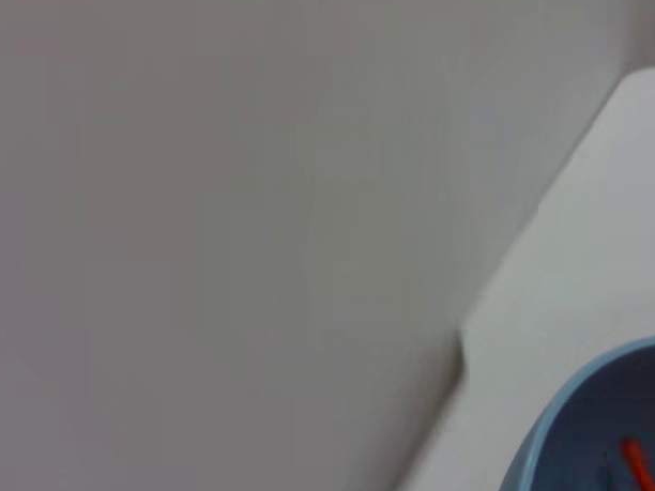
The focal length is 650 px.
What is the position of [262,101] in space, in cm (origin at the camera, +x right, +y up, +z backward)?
(-3.1, 7.0, -31.5)

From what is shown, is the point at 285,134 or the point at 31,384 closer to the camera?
the point at 31,384

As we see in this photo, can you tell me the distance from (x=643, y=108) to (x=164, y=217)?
1.696ft

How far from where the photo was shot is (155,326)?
0.930 ft

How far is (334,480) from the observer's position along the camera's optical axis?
1.251 ft

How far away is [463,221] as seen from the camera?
1.529ft

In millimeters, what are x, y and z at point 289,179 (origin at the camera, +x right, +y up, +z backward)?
(-20, 34, -335)

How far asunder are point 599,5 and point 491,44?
19.9 cm

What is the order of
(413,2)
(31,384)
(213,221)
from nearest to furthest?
(31,384)
(213,221)
(413,2)

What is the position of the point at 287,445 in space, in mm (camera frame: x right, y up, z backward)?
(-22, -107, -350)

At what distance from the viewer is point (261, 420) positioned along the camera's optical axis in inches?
13.19

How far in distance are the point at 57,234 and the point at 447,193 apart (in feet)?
0.901

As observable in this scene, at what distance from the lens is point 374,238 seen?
0.392m

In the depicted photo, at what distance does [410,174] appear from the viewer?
16.26 inches

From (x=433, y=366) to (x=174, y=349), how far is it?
216 millimetres

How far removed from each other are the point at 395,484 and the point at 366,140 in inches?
8.74

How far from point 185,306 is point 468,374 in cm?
23.0

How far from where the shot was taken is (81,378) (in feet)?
0.856

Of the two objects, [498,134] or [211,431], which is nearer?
[211,431]

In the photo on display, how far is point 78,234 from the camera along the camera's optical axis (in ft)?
0.833

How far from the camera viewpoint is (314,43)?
335mm

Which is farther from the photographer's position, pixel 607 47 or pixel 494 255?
pixel 607 47

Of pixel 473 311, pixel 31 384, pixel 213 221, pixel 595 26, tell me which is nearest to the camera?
pixel 31 384
